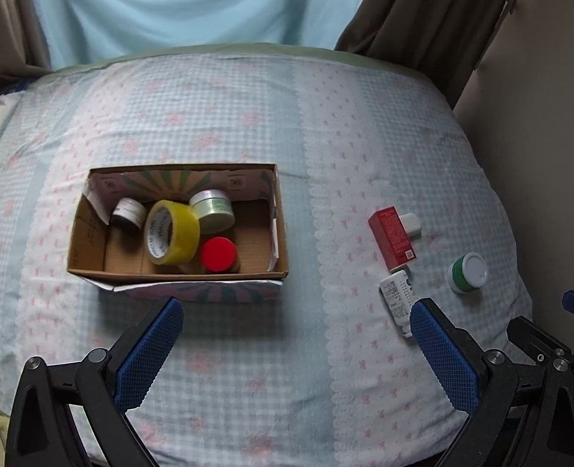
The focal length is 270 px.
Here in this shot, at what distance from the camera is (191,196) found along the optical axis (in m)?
0.436

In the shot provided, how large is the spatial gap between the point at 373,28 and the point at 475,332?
2.893 ft

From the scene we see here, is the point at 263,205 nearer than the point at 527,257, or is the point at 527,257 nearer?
the point at 263,205

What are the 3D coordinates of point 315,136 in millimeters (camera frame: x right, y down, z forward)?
(59, -205, 544)

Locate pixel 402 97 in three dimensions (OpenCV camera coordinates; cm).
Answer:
(32.4, -37.9, 64.3)

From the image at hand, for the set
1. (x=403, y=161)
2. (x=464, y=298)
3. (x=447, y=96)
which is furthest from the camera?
(x=447, y=96)

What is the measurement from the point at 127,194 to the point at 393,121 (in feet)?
2.000

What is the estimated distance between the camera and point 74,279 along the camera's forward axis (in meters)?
0.367

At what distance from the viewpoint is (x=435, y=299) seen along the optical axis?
1.416 feet

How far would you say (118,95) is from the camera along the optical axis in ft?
1.776

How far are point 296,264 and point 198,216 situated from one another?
6.80 inches

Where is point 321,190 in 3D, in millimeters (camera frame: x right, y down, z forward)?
(63, -80, 497)

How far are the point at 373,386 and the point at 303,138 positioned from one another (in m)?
0.482

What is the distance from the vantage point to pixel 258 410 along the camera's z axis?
33.2 centimetres

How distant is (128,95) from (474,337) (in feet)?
3.142

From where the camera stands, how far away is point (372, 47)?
703 millimetres

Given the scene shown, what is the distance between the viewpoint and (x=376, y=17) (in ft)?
1.966

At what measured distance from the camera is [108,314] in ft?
1.171

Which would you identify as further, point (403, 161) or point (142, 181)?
point (403, 161)

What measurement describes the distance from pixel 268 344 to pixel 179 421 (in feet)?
0.616

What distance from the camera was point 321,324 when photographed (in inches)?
15.81

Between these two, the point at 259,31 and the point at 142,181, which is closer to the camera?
the point at 142,181

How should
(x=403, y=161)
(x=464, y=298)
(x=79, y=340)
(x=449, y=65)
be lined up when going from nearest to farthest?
(x=79, y=340) → (x=464, y=298) → (x=403, y=161) → (x=449, y=65)
